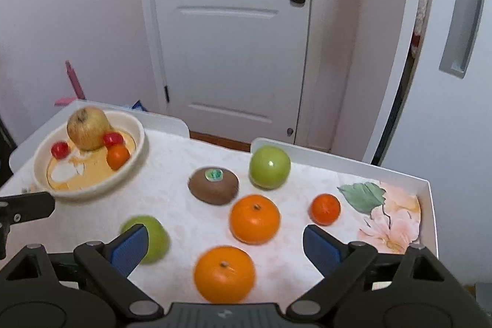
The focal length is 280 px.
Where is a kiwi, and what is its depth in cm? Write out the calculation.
Pixel: (214, 185)
Edge pixels: (189, 178), (237, 192)
Span in the image = sqrt((237 - 189)^2 + (192 - 178)^2) = 50 px
Physical span: about 6.4 cm
Distance = focal length * physical span / span in the image = 280 * 6.4 / 50 = 35.8 cm
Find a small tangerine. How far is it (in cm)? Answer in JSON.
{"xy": [324, 208], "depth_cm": 31.1}
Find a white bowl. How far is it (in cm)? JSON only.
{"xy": [137, 128], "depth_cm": 43.6}
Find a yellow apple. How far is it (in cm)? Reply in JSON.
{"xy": [88, 128], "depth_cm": 40.0}
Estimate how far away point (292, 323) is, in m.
0.051
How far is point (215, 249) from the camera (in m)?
0.261
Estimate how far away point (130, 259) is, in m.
0.108
